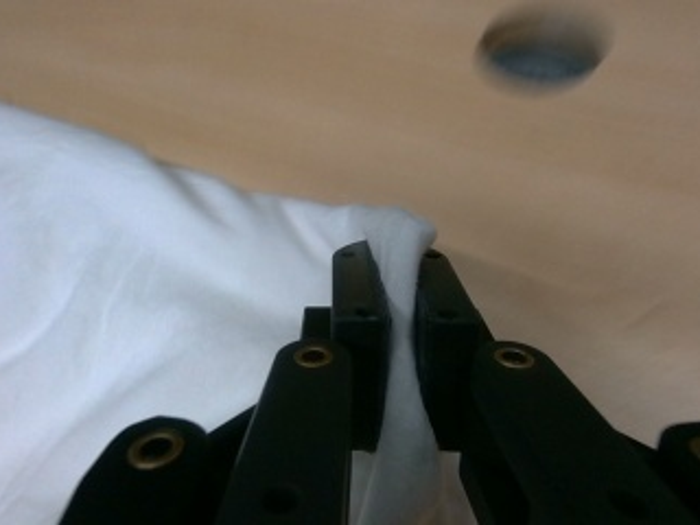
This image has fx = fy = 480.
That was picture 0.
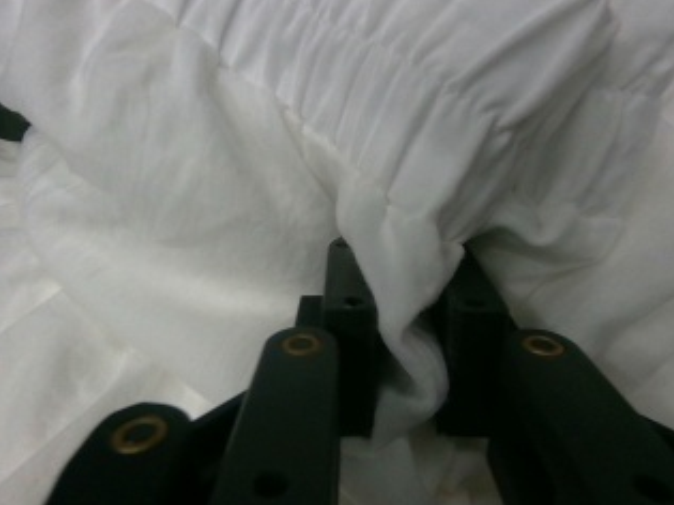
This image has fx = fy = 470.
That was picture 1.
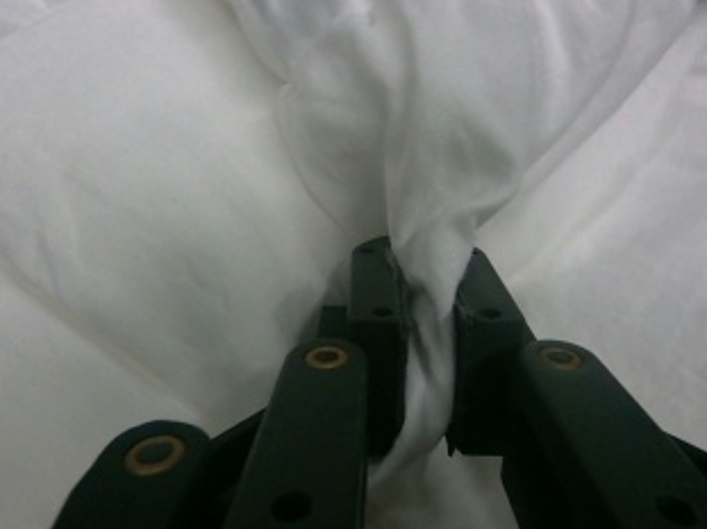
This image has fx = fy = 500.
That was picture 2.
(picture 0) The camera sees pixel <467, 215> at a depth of 17cm.
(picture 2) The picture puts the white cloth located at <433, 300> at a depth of 9cm.
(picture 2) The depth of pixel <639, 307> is 12cm.
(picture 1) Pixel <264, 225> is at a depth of 11cm.
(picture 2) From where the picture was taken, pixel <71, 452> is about 10cm away.
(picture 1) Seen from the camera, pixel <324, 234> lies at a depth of 11cm.
